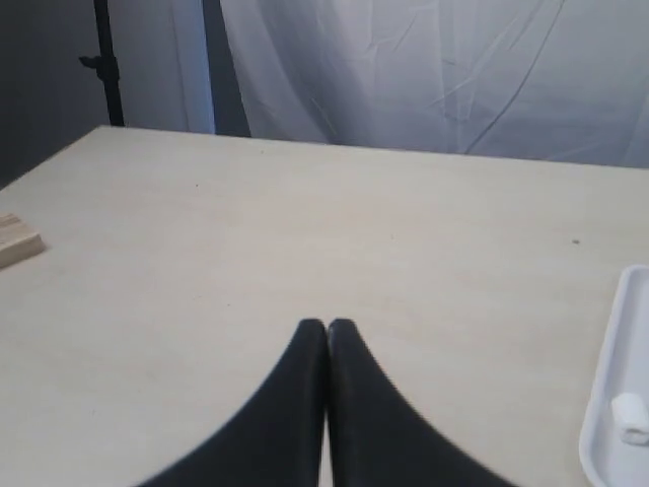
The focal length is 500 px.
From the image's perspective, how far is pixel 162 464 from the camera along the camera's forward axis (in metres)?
0.29

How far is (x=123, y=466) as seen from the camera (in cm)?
28.8

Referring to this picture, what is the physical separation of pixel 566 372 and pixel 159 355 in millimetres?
288

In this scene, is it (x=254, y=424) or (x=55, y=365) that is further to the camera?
(x=55, y=365)

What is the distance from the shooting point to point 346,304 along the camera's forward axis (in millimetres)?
412

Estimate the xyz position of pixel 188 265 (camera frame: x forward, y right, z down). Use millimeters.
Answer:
(453, -122, 40)

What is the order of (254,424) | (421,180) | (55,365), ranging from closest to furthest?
1. (254,424)
2. (55,365)
3. (421,180)

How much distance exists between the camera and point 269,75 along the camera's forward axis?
2.920ft

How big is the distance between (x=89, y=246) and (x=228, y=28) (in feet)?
1.81

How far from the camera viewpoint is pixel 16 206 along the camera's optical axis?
0.54m

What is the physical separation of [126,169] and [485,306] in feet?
1.47

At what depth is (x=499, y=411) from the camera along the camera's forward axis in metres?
0.33

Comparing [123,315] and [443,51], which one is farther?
[443,51]

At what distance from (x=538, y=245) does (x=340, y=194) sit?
0.21 m

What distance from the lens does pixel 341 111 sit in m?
0.85

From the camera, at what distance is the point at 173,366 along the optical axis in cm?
35.2

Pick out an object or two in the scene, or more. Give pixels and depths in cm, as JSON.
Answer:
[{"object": "wooden block", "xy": [15, 240], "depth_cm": 45.0}]

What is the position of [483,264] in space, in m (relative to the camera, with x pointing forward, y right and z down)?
(0.462, 0.148, 0.040)
